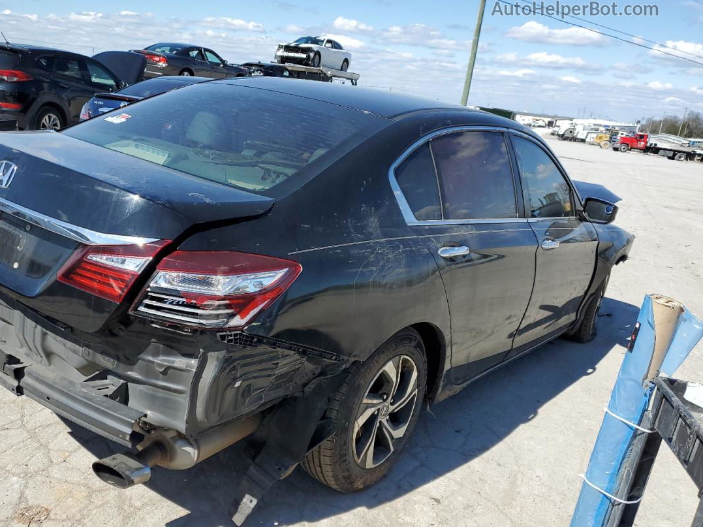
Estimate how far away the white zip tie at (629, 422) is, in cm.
196.8
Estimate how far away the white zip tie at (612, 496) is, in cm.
204.7
